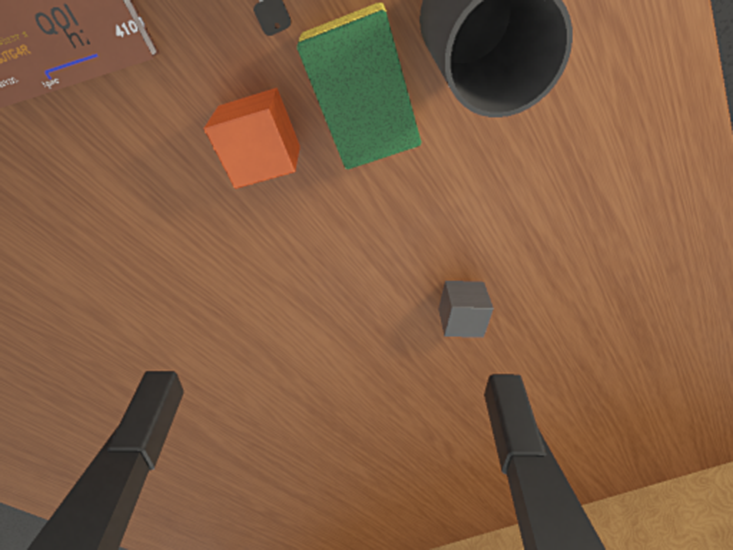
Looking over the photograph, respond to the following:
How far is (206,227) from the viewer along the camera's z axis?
0.449 metres

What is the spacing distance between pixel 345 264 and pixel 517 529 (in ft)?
2.407

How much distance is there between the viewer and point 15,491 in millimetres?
763

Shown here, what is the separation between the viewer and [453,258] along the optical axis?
48.4cm

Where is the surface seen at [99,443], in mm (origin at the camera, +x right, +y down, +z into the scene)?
(-398, 251, 680)

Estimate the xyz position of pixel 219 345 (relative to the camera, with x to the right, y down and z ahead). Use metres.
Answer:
(-0.179, 0.086, 0.556)

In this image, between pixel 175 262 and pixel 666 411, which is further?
pixel 666 411

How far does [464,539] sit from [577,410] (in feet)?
1.503

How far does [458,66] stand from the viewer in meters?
0.349

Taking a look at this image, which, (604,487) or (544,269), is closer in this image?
(544,269)

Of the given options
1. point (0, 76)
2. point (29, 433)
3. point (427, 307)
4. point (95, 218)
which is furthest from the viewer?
point (29, 433)

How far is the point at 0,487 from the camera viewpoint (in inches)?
29.63

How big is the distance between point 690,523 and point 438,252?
27.22 inches

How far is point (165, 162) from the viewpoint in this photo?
406mm

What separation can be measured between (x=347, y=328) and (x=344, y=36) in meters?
0.324

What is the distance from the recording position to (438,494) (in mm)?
817

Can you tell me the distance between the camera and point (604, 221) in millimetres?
460
